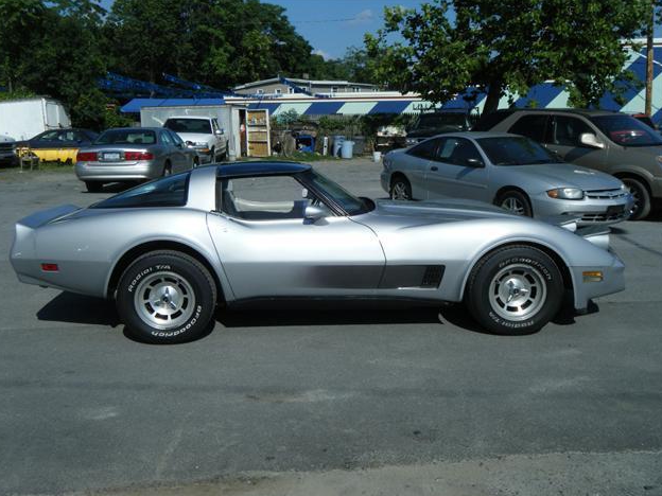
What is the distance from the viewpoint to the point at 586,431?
12.6 feet

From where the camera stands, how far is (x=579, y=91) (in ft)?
64.7

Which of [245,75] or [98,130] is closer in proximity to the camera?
[98,130]

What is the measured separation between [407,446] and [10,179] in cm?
1884

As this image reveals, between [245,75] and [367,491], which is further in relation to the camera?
[245,75]

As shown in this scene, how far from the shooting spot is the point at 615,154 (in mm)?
11017

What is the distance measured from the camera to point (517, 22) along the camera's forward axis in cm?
1807

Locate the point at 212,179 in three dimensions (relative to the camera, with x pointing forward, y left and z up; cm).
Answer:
(550, 93, 54)

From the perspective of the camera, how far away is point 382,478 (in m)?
3.38

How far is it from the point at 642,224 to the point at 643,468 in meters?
8.13

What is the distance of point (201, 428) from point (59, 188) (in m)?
15.0

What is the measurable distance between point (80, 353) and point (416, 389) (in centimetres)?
246

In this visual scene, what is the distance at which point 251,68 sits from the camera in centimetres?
6108

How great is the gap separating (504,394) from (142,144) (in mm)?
12437

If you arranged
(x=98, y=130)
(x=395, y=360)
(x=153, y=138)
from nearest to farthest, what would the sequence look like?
(x=395, y=360) < (x=153, y=138) < (x=98, y=130)

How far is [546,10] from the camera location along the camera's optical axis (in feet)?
60.6

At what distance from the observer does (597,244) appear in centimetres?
580

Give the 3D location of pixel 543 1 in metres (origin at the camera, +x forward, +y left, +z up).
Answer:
(18.22, -5.54, 6.43)

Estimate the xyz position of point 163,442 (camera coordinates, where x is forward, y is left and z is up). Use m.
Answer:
(3.73, 0.90, -1.04)

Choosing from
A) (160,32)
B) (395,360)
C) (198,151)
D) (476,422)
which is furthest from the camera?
(160,32)

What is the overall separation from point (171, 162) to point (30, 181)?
18.3 feet

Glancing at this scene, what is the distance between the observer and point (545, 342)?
5302 millimetres

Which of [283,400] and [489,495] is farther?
[283,400]
